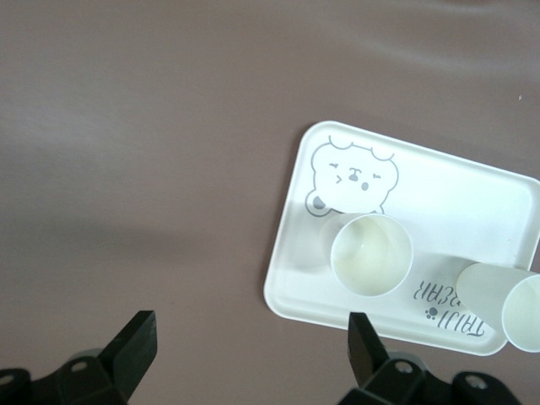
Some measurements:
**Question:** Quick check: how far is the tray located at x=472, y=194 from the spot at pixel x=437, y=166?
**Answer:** 5.6 cm.

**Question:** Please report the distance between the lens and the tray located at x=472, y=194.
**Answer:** 38.3 cm.

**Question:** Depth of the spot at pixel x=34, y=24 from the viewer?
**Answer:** 32.2 cm.

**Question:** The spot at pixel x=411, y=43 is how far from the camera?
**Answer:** 36.2 cm.

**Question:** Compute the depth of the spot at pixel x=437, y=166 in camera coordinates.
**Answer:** 37.5 cm.

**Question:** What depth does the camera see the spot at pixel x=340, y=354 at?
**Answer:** 38.5 cm.

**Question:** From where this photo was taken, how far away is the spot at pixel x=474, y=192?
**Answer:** 38.3 cm.

